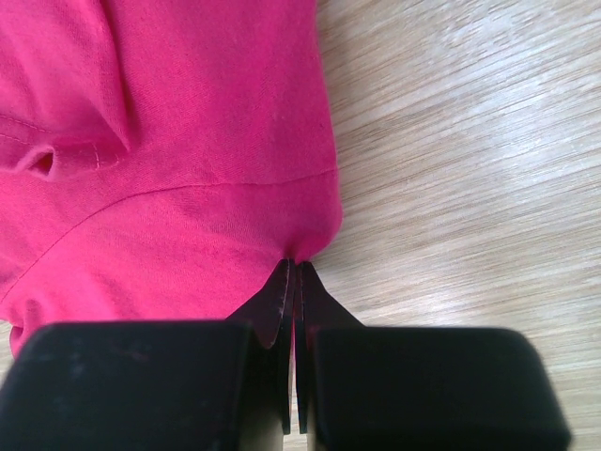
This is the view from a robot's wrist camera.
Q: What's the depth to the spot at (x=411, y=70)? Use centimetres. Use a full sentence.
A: The camera is separated from the spot at (x=411, y=70) by 11.0 cm.
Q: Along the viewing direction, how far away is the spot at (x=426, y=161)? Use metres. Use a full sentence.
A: The range from the camera to the spot at (x=426, y=161) is 0.123 m.
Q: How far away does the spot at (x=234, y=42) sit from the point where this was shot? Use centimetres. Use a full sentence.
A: The range from the camera to the spot at (x=234, y=42) is 11.1 cm.
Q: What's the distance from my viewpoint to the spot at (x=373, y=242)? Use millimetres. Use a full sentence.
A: The spot at (x=373, y=242) is at a depth of 142 mm.
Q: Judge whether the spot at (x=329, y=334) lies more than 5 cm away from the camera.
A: no
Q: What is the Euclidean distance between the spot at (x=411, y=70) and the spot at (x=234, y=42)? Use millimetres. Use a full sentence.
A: Going straight from the spot at (x=411, y=70) to the spot at (x=234, y=42) covers 54 mm.
